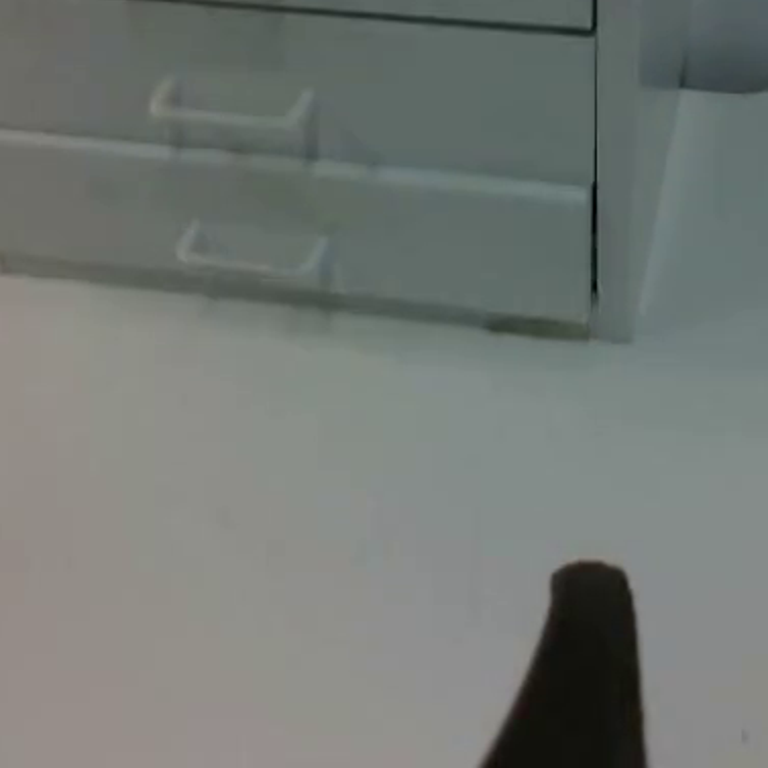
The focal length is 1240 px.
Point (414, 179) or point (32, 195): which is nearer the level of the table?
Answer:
Point (32, 195).
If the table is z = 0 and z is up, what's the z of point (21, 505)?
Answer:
Approx. 0.0 cm.
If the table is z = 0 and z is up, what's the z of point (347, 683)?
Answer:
Approx. 0.0 cm.
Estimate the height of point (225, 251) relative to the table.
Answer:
Approx. 3.6 cm.
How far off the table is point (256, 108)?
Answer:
Approx. 12.4 cm.
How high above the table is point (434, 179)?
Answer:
Approx. 9.4 cm.
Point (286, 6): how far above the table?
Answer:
Approx. 17.6 cm.
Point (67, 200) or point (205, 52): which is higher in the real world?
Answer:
Point (205, 52).
